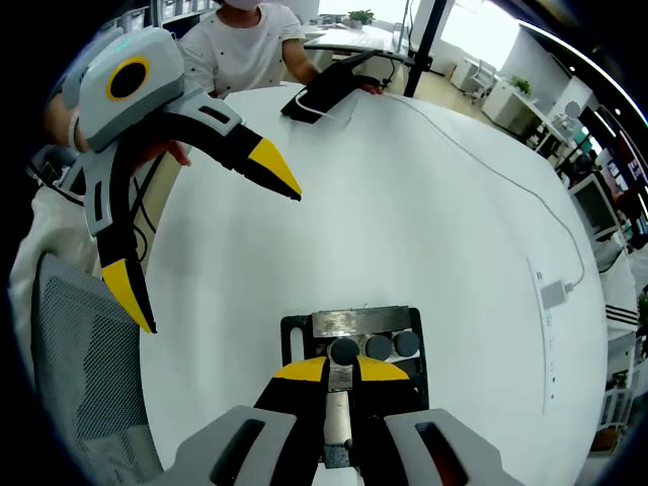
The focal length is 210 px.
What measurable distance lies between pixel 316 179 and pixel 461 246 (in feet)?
0.694

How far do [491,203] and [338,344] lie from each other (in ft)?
1.172

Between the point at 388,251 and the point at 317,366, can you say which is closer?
the point at 317,366

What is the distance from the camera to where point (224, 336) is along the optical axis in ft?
0.594

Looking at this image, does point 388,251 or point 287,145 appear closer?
point 388,251

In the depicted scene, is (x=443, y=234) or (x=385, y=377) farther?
(x=443, y=234)

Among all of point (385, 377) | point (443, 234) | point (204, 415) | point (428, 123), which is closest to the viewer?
point (385, 377)

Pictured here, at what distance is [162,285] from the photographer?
19.1cm

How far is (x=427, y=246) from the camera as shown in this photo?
0.803 ft

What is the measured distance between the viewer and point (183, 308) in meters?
0.185

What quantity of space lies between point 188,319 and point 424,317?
0.252 meters

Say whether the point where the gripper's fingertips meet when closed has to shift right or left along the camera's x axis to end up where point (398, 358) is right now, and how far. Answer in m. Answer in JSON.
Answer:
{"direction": "right", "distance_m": 0.045}

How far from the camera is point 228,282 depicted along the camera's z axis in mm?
203

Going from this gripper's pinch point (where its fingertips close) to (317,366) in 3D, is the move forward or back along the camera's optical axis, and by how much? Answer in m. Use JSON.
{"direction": "back", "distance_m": 0.032}

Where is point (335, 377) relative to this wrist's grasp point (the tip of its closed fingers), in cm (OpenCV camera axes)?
(-0.3, 2.7, 1.4)

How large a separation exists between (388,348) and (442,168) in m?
0.314

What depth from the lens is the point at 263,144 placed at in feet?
0.412

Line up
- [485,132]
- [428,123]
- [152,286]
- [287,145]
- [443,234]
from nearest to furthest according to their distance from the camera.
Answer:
[152,286] < [443,234] < [287,145] < [428,123] < [485,132]

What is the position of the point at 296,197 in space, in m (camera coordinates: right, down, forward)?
(-0.027, -0.042, 0.148)

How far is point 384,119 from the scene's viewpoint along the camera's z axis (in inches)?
13.86

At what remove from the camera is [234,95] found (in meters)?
0.368

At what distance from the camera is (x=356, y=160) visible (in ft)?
0.952

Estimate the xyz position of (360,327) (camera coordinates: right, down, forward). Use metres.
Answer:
(0.020, 0.055, 0.157)

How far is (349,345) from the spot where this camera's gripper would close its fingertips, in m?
0.008

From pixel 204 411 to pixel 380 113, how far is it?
54.6 centimetres

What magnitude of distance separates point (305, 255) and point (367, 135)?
0.243m

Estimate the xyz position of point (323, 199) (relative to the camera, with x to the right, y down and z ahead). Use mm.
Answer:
(-14, -68, 255)
